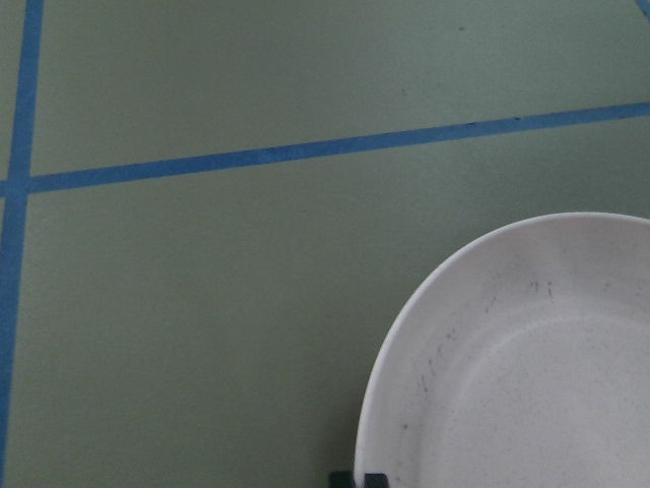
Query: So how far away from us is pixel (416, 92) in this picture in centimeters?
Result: 27.7 cm
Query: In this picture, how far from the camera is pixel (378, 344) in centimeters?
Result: 21.0 cm
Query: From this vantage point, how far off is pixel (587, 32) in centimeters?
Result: 31.2 cm
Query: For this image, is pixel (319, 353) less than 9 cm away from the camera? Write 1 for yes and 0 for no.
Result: 0
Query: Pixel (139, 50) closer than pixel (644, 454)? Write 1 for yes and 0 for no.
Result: 0
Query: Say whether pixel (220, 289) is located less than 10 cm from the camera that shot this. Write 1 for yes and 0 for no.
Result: 0
